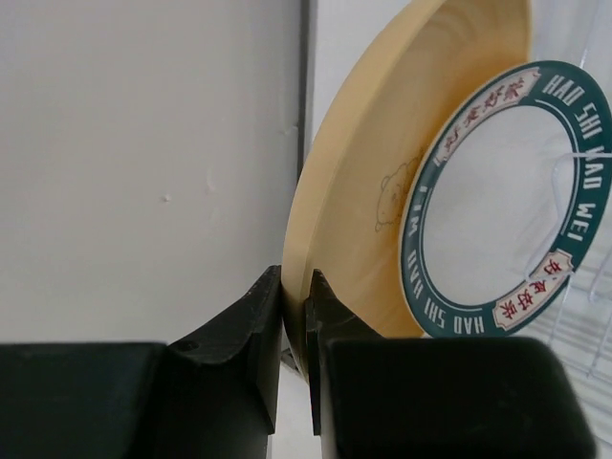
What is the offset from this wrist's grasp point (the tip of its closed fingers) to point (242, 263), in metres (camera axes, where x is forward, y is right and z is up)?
(0.398, -0.091, -0.026)

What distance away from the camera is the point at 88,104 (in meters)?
0.370

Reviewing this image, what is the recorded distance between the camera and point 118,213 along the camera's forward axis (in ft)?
1.341

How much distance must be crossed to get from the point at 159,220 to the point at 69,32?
0.669 feet

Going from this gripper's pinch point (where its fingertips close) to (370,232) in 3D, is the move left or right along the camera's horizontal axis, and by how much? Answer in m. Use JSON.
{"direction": "right", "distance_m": 0.034}

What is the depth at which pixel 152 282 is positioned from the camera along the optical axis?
45.4 cm

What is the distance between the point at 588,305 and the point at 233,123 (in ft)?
1.400

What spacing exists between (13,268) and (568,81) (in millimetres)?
462

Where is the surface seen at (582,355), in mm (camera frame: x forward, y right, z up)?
(295, 218, -96)

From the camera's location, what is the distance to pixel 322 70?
452 millimetres

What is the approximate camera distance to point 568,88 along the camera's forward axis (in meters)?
0.206

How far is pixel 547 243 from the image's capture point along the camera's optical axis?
0.863 feet

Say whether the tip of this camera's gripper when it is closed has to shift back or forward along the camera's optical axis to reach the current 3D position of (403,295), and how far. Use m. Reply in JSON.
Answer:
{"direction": "forward", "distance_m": 0.048}

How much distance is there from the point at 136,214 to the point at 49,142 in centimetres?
10.9

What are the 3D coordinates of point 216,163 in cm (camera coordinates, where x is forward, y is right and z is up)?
(48.5, -12.0, 9.3)

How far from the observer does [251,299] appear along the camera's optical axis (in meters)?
0.106

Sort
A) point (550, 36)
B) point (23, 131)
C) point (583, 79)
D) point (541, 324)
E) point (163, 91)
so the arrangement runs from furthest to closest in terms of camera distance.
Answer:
1. point (163, 91)
2. point (23, 131)
3. point (541, 324)
4. point (550, 36)
5. point (583, 79)

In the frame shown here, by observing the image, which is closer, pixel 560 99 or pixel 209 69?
pixel 560 99

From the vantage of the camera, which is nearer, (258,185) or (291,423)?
(258,185)

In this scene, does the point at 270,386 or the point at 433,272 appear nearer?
the point at 270,386

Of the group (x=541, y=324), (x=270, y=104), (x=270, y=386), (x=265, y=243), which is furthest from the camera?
(x=265, y=243)

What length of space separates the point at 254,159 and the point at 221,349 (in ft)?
1.569

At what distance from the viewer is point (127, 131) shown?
400mm

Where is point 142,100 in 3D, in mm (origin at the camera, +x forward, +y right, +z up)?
(405, -182, 146)

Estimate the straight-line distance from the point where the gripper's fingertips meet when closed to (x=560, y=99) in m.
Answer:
0.186

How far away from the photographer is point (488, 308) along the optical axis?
10.06 inches

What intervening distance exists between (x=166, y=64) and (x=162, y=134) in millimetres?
77
